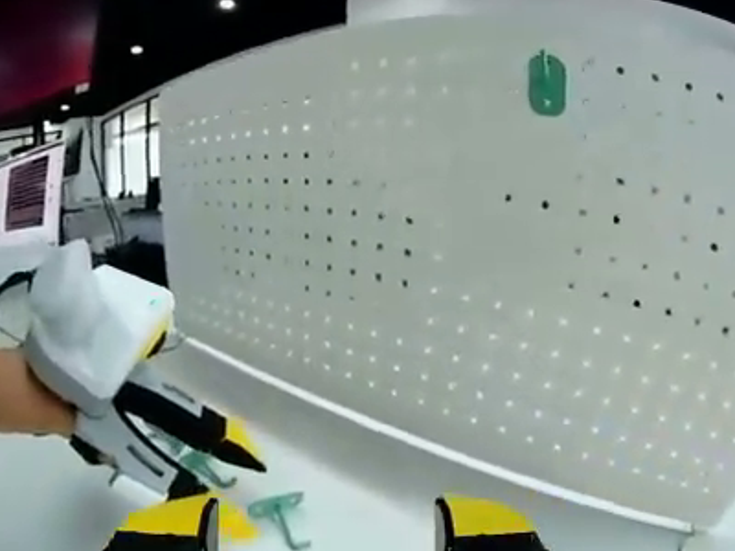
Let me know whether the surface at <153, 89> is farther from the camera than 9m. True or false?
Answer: False
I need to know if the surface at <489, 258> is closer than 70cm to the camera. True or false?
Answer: True
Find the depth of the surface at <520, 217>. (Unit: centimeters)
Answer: 25.5cm
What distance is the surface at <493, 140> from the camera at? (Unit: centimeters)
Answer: 25.2cm
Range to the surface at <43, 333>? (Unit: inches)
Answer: 5.6in
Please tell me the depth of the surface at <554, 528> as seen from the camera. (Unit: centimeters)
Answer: 23.4cm
